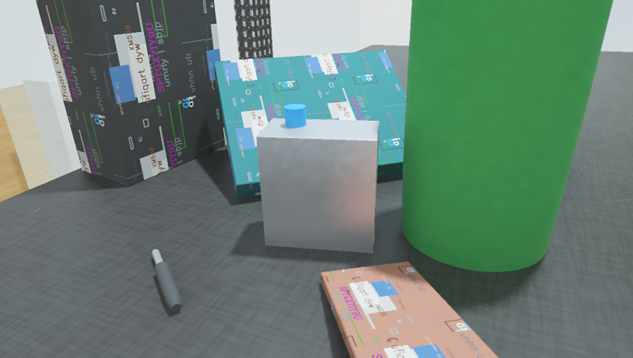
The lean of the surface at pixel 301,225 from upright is 0°.
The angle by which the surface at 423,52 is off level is 90°.
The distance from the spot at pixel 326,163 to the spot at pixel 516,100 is 9.7 cm.
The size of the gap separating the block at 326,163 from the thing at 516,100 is 1.5 cm.
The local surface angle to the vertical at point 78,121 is 0°.
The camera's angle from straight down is 66°.
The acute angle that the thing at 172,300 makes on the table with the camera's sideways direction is 61°.
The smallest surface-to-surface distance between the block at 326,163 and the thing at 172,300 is 5.7 cm.
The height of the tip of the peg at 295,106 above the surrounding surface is 1.1 cm.
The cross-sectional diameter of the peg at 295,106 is 1.2 cm.
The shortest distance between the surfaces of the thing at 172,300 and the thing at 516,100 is 13.4 cm.
